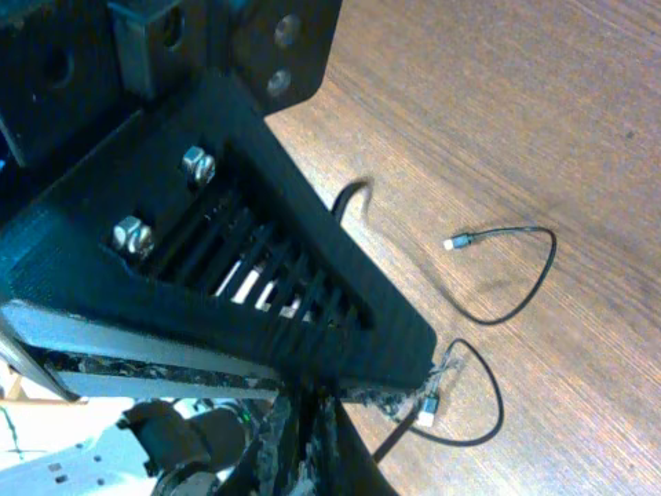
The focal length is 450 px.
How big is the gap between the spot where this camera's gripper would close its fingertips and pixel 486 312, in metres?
0.329

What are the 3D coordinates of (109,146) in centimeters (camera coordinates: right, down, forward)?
(-4.0, -1.8, 8.0)

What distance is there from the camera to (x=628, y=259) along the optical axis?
345 millimetres

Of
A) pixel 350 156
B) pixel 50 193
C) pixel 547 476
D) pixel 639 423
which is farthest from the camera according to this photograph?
pixel 350 156

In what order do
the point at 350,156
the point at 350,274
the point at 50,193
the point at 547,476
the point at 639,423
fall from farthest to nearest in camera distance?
the point at 350,156, the point at 547,476, the point at 639,423, the point at 350,274, the point at 50,193

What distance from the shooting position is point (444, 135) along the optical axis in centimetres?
41.9

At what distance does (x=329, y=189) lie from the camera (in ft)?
1.562

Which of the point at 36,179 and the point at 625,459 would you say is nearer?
the point at 36,179

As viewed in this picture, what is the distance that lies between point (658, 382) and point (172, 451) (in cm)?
38.2

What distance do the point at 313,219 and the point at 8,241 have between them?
0.056 m

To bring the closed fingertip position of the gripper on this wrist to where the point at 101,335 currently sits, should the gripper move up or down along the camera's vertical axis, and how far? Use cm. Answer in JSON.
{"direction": "up", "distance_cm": 2.0}

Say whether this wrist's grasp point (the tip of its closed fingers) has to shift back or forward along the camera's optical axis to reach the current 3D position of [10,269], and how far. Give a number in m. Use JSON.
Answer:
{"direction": "back", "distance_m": 0.032}

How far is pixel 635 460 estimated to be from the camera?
0.336m

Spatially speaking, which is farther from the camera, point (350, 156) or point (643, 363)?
point (350, 156)

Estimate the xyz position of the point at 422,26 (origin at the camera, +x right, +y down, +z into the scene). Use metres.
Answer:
(0.089, -0.215, 0.436)

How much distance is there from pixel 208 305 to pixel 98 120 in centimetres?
4.1

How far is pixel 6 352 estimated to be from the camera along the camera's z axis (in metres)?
0.095

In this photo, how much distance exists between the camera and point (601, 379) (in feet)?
1.146

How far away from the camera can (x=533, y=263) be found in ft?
1.237

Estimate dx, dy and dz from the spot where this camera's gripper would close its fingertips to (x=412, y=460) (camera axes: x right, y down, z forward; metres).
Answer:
(0.080, 0.163, 0.322)

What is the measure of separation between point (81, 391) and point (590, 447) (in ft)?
1.236

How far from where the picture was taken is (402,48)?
1.458 feet

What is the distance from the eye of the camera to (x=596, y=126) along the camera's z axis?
360 millimetres

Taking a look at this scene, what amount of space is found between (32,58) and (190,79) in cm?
3.0

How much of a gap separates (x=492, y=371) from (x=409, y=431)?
3.86 inches

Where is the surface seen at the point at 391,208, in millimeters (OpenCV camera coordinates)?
(59, -38, 441)

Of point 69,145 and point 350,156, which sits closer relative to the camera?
point 69,145
